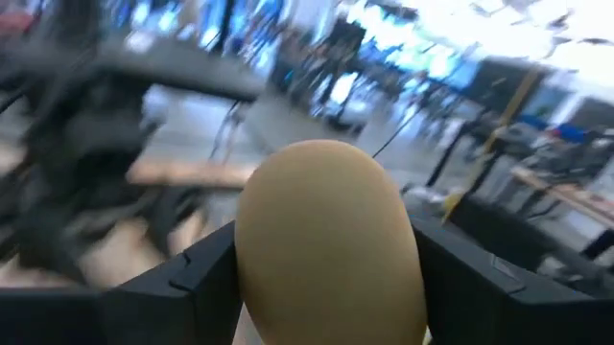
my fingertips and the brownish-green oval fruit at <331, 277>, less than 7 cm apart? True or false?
true
